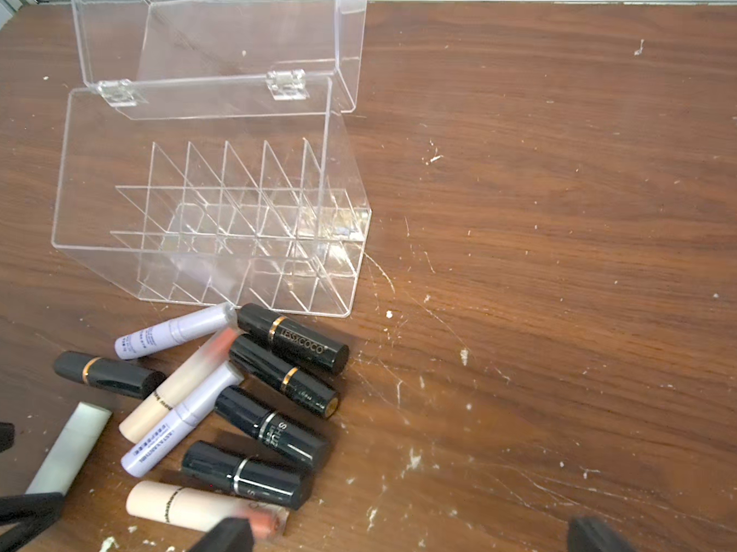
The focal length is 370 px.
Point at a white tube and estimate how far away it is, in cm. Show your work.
Pixel: (202, 322)
Edges: (116, 352), (234, 312)
Size in pixels = sqrt((234 - 116)**2 + (352 - 312)**2) = 125 px
True size ~ 8.8 cm
Distance = focal length * true size / size in pixels = 370 * 8.8 / 125 = 26.0 cm
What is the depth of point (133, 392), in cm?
25.2
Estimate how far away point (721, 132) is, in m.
0.290
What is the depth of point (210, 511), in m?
0.212
